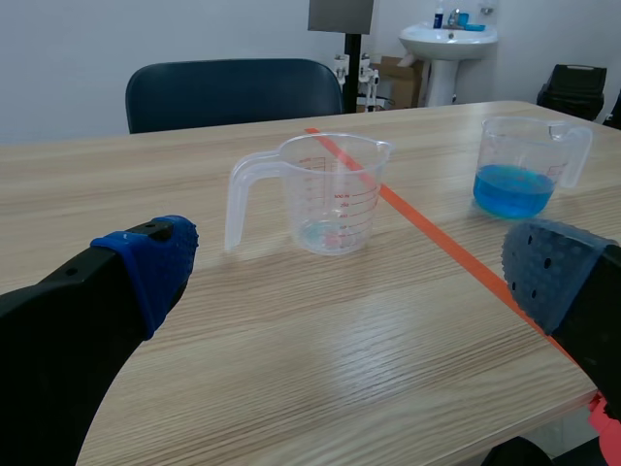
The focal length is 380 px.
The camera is 19.7cm above the tabletop.
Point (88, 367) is 13.4cm above the tabletop.
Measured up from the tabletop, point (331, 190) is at 7.1cm.
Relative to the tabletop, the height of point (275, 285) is 0.0cm.
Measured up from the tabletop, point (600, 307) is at 14.5cm.
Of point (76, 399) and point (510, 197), point (510, 197) is lower.
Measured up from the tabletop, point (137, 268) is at 14.4cm.
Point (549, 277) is 14.2cm above the tabletop.
